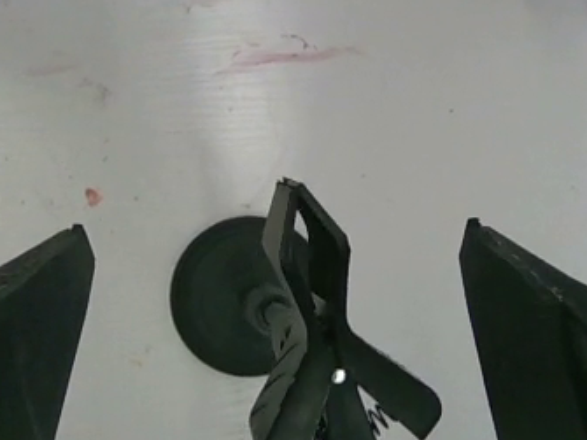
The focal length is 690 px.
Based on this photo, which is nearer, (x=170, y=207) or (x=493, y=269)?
(x=493, y=269)

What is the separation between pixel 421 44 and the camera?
1.714 feet

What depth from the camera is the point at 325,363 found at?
0.186 meters

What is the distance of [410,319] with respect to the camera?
0.511m

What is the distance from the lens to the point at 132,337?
48.3 cm

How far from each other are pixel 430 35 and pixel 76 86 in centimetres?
26.9

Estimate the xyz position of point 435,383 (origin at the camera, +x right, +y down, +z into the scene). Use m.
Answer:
(0.103, 0.117, 0.511)

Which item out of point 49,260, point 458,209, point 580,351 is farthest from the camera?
point 458,209

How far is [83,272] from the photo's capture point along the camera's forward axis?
145 millimetres

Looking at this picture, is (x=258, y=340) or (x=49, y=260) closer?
(x=49, y=260)

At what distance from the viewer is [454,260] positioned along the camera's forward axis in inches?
20.37

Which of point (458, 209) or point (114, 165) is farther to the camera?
point (458, 209)

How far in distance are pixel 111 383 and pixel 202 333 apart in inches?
2.73

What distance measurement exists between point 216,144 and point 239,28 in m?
0.089

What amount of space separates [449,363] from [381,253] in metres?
0.095

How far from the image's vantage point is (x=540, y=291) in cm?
10.3

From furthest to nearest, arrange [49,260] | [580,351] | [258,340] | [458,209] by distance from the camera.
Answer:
[458,209] > [258,340] > [49,260] > [580,351]

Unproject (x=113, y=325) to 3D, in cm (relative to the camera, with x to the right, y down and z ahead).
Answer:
(-12.3, 7.1, 48.1)

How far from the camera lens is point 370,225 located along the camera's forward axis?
510 millimetres

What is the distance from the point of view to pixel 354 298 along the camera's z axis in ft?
1.658

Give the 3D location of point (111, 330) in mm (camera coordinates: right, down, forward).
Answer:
(-124, 75, 481)

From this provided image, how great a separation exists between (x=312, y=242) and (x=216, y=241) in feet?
1.004

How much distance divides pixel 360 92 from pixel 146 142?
162 mm
